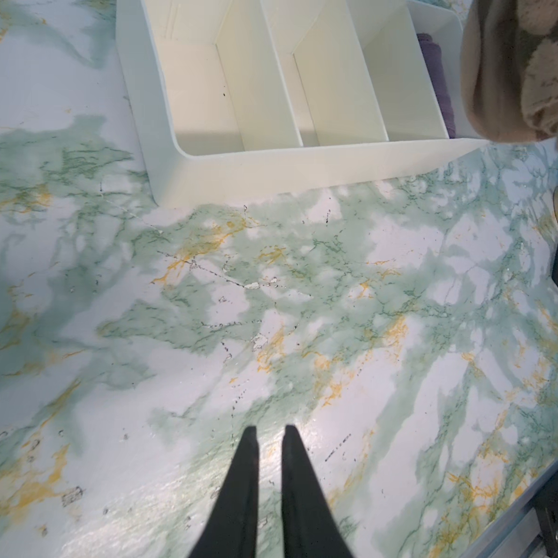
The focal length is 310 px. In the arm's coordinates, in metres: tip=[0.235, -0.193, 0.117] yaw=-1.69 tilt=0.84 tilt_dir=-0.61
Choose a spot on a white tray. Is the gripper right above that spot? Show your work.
White tray: pixel (282, 95)
Going straight down, the gripper lands at: (179, 395)
Offset right in the image ≈ 0.038 m
Offset up in the image ≈ 0.165 m
Image right, in the arm's axes = (cos(yaw), sin(yaw)) = (cos(-1.69), sin(-1.69)) = (-0.119, -0.993)
Image up, in the arm's axes = (-sin(yaw), cos(yaw)) = (0.993, -0.119)
Move = offset right · image right + offset up · image up = 0.038 · (-0.119, -0.993) + 0.165 · (0.993, -0.119) = (0.159, -0.057) m
Goal = tip + move = (0.235, -0.193) + (0.159, -0.057) = (0.394, -0.250) m
Length of the move = √(0.159² + (-0.057)²) = 0.169 m
Lined up (within 0.02 m)? 0.169 ≥ 0.02, so no
